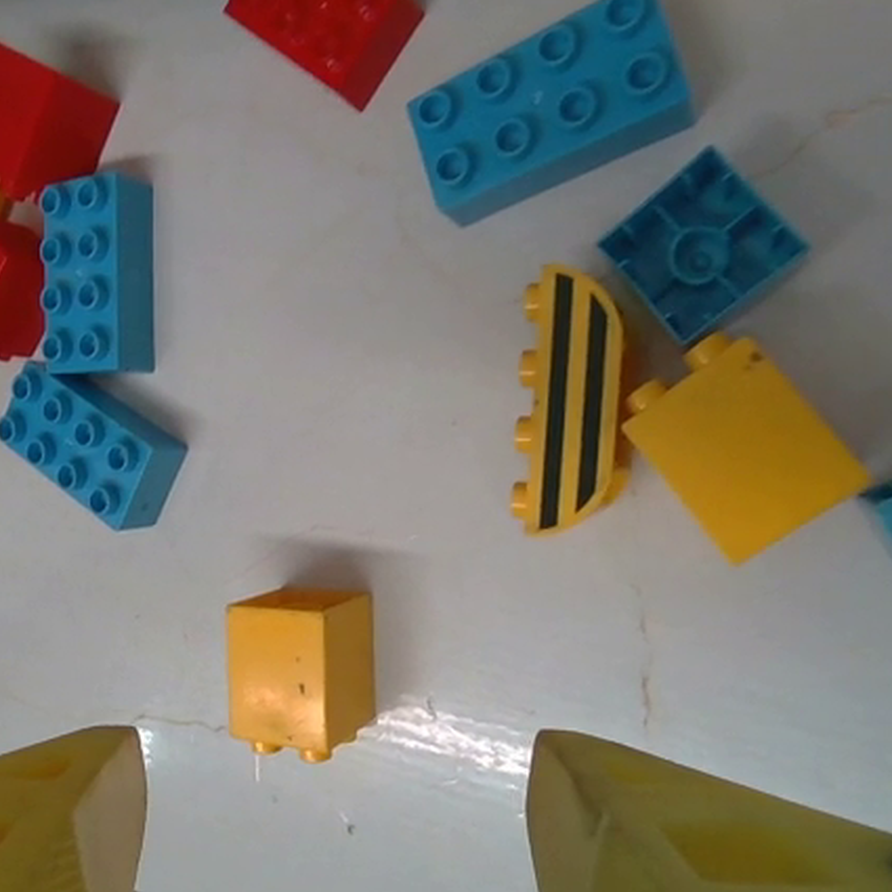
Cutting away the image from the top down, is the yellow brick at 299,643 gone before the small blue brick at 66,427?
no
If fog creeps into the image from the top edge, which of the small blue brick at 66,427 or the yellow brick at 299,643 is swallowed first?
the small blue brick
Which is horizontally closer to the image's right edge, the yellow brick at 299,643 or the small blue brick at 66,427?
the yellow brick
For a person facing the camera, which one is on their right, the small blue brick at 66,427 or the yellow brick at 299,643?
the small blue brick
